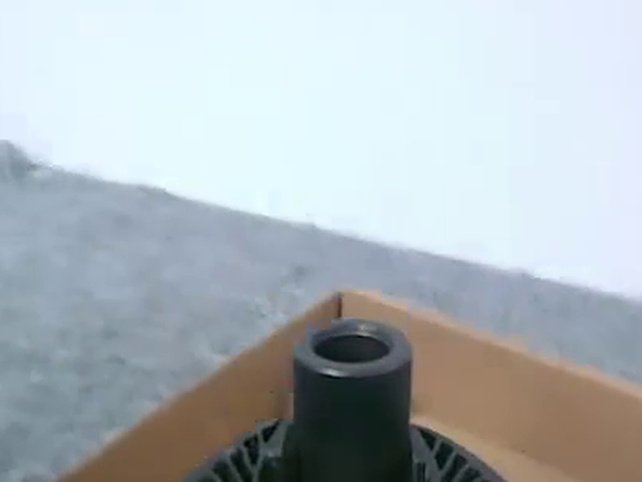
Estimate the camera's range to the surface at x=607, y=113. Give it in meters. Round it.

0.37 meters

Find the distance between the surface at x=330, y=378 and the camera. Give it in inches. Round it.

4 inches

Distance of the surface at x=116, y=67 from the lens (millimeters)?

481 millimeters

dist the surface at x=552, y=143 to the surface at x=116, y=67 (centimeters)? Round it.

28 centimeters

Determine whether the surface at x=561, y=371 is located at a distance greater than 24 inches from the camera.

No

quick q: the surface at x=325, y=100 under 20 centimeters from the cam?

No

